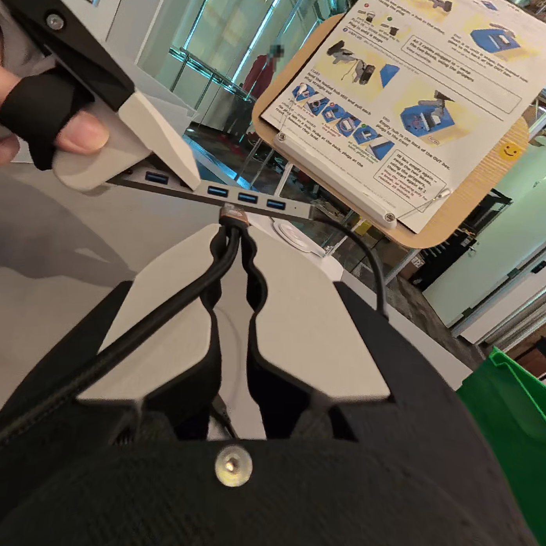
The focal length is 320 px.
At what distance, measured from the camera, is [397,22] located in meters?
0.455

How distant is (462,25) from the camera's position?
460 mm

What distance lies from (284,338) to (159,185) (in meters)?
0.127

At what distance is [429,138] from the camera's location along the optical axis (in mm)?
452

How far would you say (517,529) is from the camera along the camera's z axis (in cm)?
5.5

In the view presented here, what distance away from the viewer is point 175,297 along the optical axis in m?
0.086

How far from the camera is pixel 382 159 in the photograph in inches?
17.94

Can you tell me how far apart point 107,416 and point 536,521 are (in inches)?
11.20

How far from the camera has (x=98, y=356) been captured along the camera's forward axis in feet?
0.228

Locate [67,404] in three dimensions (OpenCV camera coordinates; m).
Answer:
(-0.041, 0.026, 0.061)

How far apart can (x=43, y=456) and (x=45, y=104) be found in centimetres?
13.6

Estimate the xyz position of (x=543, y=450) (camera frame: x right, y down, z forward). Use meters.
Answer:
(0.183, 0.119, 0.253)

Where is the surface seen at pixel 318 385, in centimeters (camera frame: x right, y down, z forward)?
(0.9, 2.3, 7.0)

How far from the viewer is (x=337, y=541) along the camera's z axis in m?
0.047

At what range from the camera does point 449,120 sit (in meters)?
0.449
